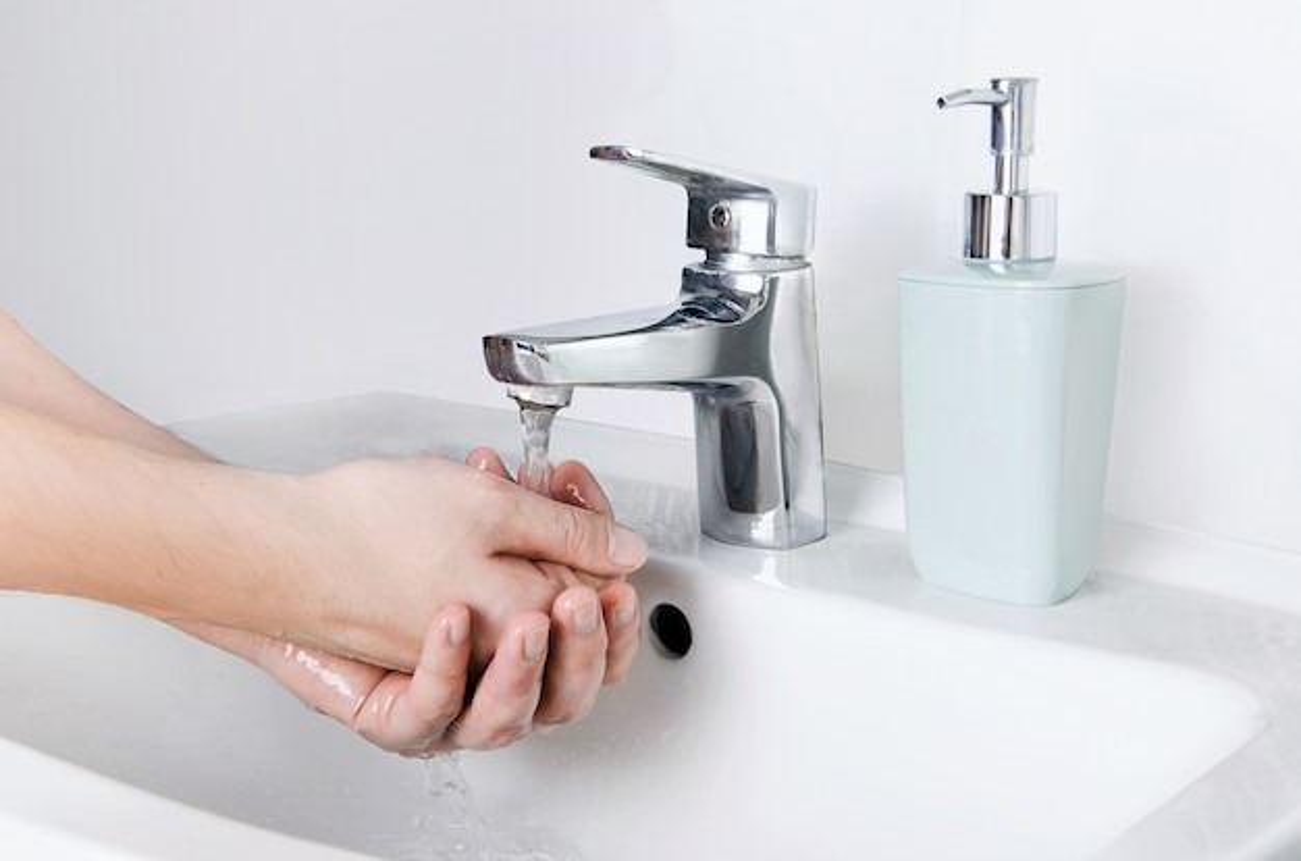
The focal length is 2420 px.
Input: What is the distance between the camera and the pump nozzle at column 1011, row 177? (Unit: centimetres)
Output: The pump nozzle at column 1011, row 177 sits about 84.2 cm away.
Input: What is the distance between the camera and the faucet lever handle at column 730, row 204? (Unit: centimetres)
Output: The faucet lever handle at column 730, row 204 sits about 88.3 cm away.
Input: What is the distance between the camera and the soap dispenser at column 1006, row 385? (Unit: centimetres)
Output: The soap dispenser at column 1006, row 385 sits about 83.2 cm away.
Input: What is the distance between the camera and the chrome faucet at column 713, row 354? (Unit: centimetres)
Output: The chrome faucet at column 713, row 354 sits about 88.8 cm away.
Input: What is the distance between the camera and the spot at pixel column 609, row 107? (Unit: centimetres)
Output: The spot at pixel column 609, row 107 sits about 105.9 cm away.
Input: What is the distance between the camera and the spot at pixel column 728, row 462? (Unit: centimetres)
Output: The spot at pixel column 728, row 462 sits about 92.6 cm away.
